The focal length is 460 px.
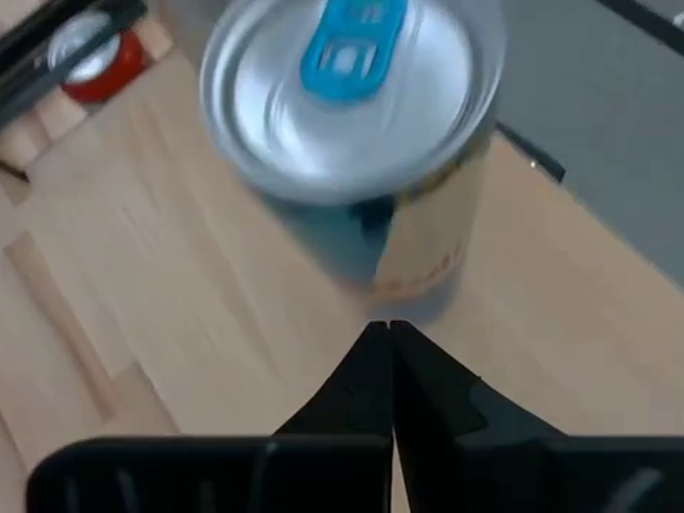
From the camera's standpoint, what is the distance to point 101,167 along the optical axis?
25.3cm

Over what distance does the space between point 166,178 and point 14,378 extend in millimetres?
276

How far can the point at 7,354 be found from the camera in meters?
0.399

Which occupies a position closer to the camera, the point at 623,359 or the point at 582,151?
the point at 623,359

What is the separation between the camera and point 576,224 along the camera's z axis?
0.195m

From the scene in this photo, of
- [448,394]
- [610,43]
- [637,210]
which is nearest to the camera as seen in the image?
[448,394]

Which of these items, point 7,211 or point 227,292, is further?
point 7,211

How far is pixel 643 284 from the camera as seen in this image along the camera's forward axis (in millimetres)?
182

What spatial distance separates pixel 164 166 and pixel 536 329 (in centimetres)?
19.8

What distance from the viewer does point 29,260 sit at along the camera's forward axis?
42.5cm

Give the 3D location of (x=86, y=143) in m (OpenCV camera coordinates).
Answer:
(-0.143, -0.063, 0.260)

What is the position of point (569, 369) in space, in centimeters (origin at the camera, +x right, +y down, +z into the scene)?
(8.9, 4.4, 17.8)

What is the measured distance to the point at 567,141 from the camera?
1.281 m

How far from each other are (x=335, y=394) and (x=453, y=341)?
0.427 feet

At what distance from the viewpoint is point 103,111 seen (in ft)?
0.867

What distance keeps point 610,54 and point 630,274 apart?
1.465m

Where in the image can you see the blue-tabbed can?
(355,99)

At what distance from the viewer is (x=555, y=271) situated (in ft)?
0.625
